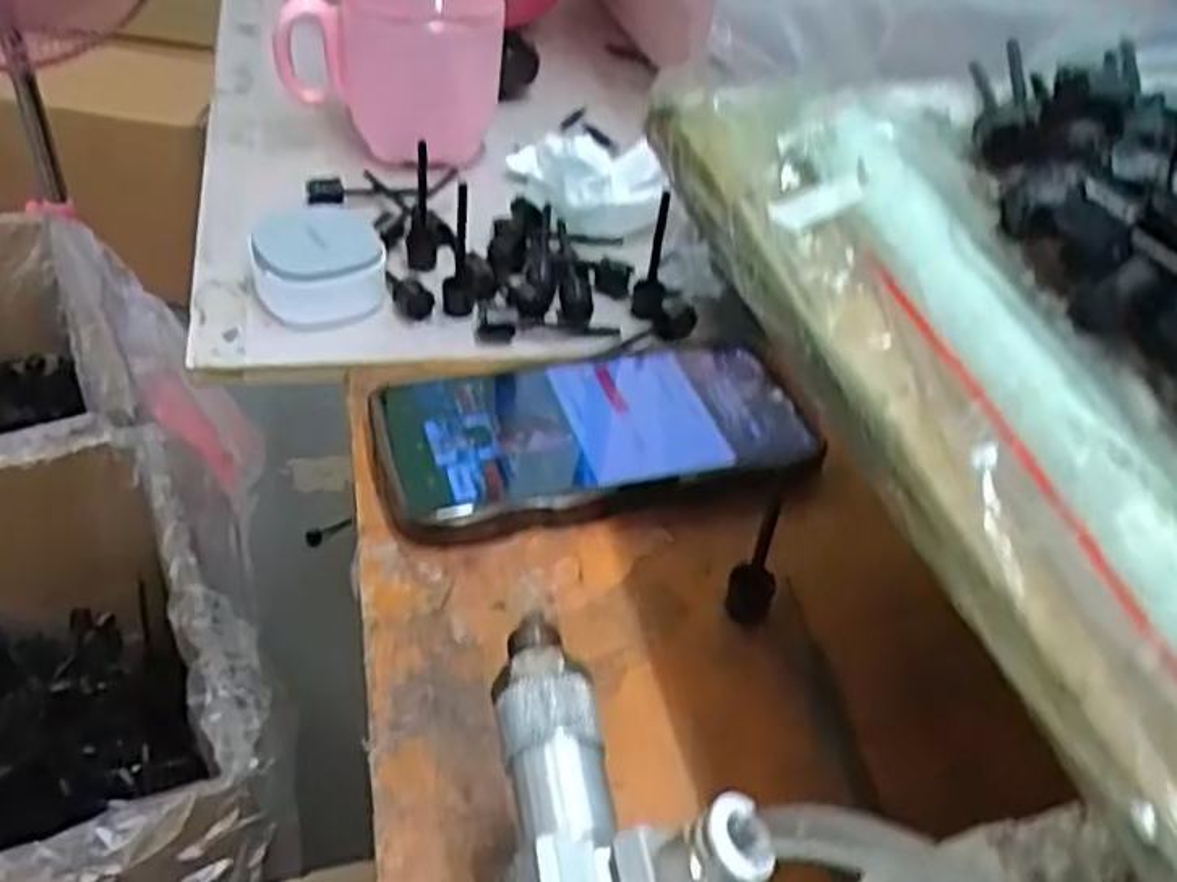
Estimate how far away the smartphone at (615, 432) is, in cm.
40.4
